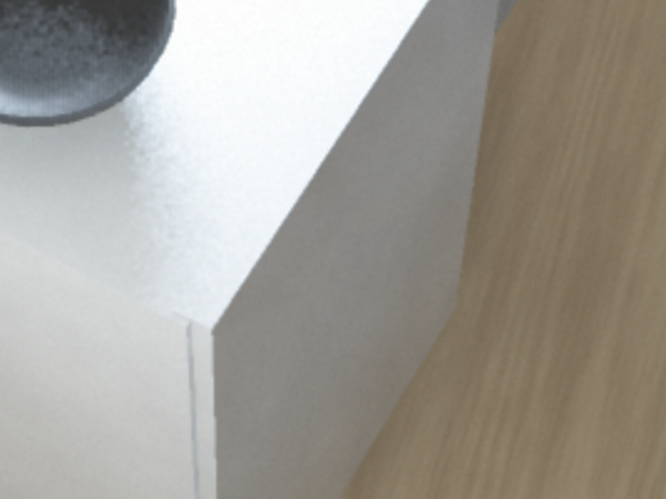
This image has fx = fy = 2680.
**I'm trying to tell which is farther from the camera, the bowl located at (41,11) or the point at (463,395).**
the point at (463,395)

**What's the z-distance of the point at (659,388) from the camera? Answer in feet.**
4.4 feet

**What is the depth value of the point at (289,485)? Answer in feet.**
3.9 feet

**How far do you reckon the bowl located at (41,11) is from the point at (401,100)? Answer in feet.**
0.5 feet

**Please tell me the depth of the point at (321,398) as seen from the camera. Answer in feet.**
3.8 feet

